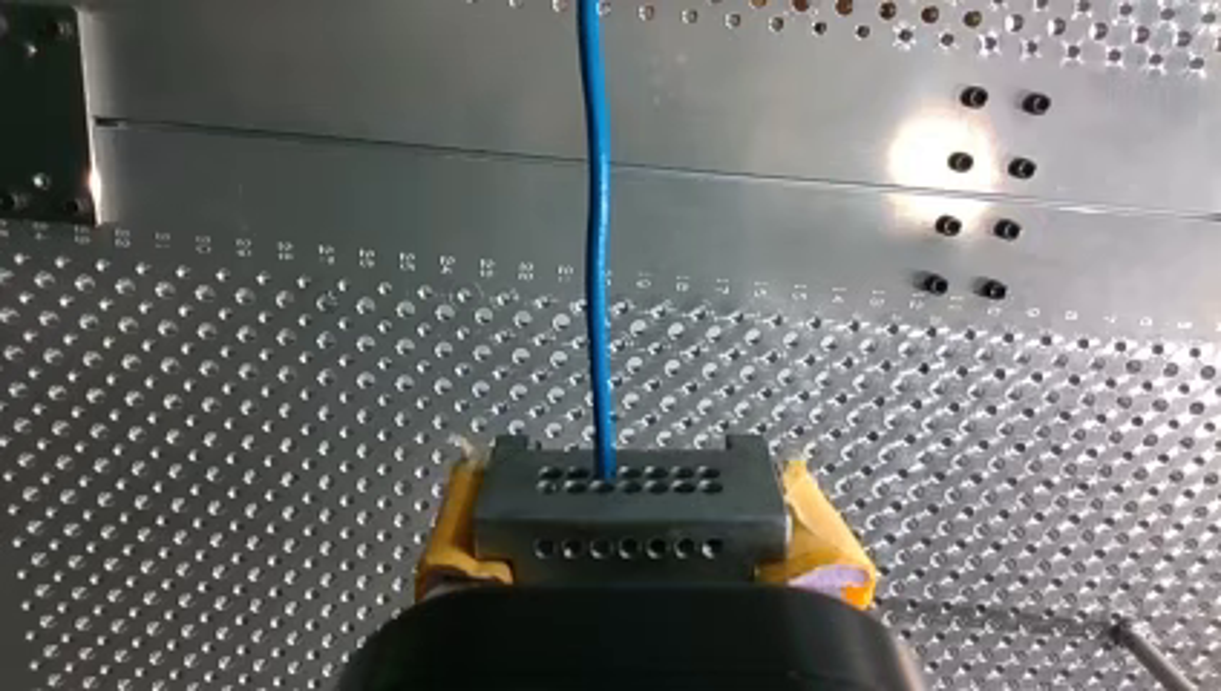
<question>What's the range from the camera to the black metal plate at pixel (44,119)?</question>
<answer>That's 40.9 cm.</answer>
